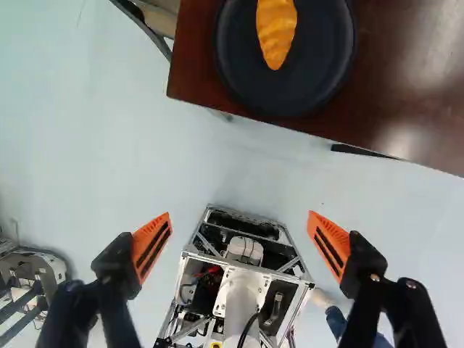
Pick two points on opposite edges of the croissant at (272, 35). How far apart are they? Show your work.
True span ≈ 6.1 cm
Edges: (257, 35), (293, 35)
Span in the image = 293 − 257 = 36 px
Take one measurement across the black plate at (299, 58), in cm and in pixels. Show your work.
True span ≈ 24.9 cm
Edges: (214, 58), (351, 58)
Span in the image = 351 − 214 = 137 px
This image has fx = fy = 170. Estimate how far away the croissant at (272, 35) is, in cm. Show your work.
Distance from the camera = focal length × true span / span in the image = 170 × 6.1 / 36 = 28.8 cm
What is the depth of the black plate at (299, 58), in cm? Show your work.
Distance from the camera = focal length × true span / span in the image = 170 × 24.9 / 137 = 30.9 cm
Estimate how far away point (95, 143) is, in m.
1.089
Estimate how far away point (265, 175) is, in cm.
108.6
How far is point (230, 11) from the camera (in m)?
0.301
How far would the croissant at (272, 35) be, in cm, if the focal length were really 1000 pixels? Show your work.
Distance from the camera = focal length × true span / span in the image = 1000 × 6.1 / 36 = 169.4 cm
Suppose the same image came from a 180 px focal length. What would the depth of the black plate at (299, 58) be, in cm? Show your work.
Distance from the camera = focal length × true span / span in the image = 180 × 24.9 / 137 = 32.7 cm
